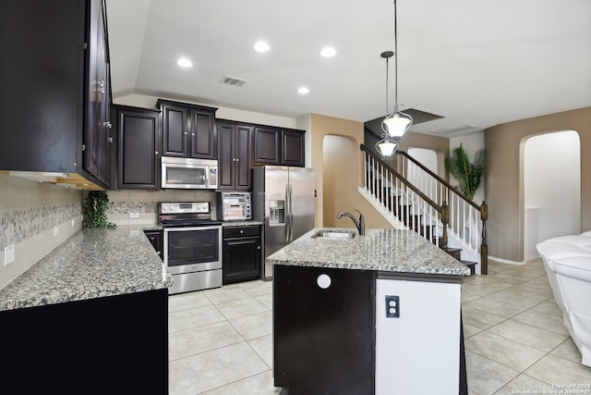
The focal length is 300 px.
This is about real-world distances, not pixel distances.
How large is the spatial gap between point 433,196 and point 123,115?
19.0 ft

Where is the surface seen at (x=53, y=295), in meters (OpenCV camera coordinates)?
(-0.95, 0.38, 1.17)

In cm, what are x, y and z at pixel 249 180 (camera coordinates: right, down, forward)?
(-72, -26, 472)

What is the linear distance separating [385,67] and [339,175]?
3049mm

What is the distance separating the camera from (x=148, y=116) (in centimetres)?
393

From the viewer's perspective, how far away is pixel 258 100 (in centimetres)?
445

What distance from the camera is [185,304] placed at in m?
3.55

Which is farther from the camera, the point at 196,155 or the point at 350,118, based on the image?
the point at 350,118

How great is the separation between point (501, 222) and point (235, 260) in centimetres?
521

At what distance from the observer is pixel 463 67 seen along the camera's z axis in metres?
3.31

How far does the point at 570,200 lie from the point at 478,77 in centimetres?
431

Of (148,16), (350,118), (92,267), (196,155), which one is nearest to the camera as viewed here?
(92,267)

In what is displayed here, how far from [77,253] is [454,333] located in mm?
2416

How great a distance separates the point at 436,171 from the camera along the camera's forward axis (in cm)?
755

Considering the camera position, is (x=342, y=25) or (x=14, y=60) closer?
(x=14, y=60)

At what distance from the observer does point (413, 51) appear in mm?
2943

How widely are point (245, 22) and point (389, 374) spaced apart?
274cm

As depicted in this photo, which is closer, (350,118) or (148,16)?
(148,16)

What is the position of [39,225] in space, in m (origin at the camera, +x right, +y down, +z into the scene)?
(-1.56, 0.17, 1.82)

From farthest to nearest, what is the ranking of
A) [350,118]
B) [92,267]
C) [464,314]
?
[350,118] → [464,314] → [92,267]

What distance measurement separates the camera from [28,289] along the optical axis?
4.07ft

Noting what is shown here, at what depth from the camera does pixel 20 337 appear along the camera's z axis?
112cm

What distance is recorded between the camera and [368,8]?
229cm
